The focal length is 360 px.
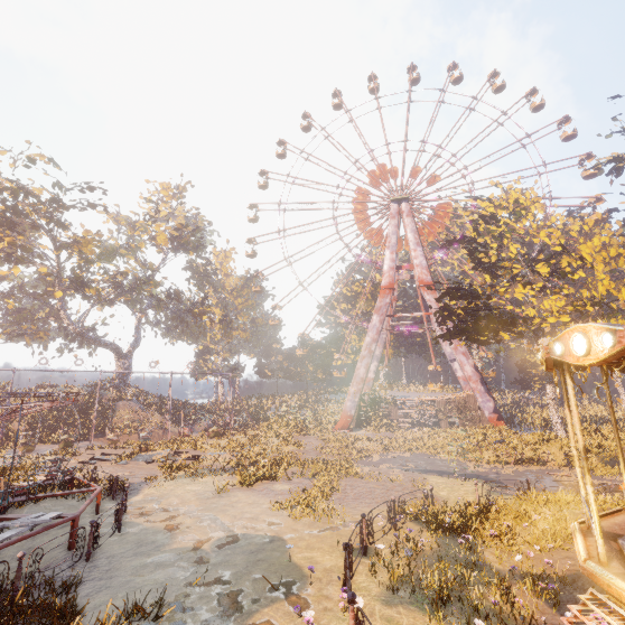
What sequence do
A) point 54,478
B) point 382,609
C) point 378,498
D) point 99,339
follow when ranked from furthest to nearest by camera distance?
point 99,339, point 378,498, point 54,478, point 382,609

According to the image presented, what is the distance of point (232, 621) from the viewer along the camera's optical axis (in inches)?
280

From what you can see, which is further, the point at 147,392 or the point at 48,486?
the point at 147,392

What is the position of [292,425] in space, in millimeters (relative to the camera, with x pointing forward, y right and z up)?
(36570, -1979, -11207)

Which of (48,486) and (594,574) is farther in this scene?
(48,486)

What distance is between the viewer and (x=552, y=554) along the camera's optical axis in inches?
387

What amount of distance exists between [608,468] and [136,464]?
28.0 m

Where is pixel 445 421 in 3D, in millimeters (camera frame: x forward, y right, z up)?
(38186, 13790, -11259)

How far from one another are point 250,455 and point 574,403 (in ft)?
65.6

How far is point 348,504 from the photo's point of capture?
46.1 ft

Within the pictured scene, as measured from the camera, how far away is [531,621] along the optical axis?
7.09 metres

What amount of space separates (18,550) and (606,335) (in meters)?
15.5

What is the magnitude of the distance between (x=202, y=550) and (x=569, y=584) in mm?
9031

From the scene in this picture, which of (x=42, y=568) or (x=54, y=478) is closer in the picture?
(x=42, y=568)

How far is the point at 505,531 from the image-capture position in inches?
416

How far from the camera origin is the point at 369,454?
1067 inches

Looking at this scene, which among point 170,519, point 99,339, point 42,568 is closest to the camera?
point 42,568

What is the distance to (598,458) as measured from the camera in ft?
74.7

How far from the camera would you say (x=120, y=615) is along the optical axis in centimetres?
721

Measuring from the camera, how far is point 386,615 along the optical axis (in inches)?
285

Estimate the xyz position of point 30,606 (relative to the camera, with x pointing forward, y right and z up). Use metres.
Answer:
(7.48, -5.71, -5.94)

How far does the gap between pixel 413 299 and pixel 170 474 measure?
58797 mm

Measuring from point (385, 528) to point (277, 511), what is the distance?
389 centimetres
